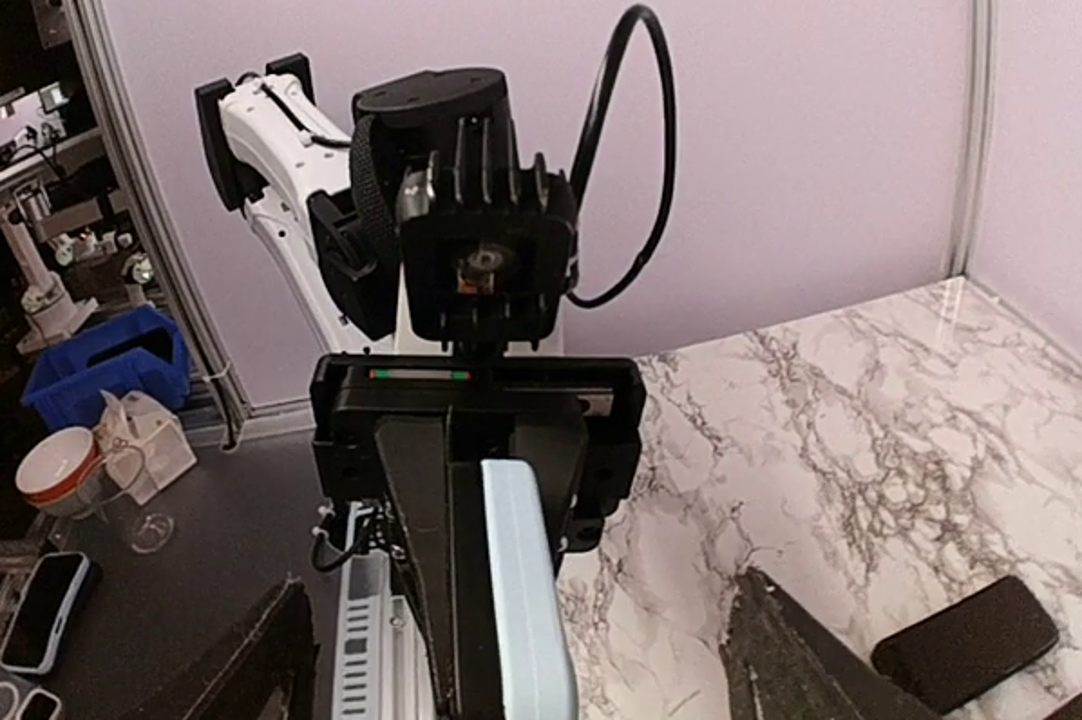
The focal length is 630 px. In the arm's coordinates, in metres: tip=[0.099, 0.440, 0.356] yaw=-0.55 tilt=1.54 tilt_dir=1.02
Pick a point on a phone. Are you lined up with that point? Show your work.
Phone: at (947, 659)
Where the gripper would land if lowered vertically: (526, 633)
Gap right in the image ≈ 0.255 m
Gap up in the image ≈ 0.102 m (measured parallel to the ground, though from here the point appears below the landing spot)
Image right, in the arm's axes = (cos(yaw), sin(yaw)) = (cos(-0.55), sin(-0.55)) = (0.853, -0.523)
Image up, in the arm's axes = (-sin(yaw), cos(yaw)) = (0.523, 0.853)
Move = gap right × image right + gap up × image up = 0.255 × (0.853, -0.523) + 0.102 × (0.523, 0.853) = (0.271, -0.046) m
Target = tip + move = (0.099, 0.440) + (0.271, -0.046) = (0.370, 0.394) m
Length of the move = √(0.271² + (-0.046)²) = 0.275 m
Lined up (within 0.02 m)? 0.275 ≥ 0.02, so no
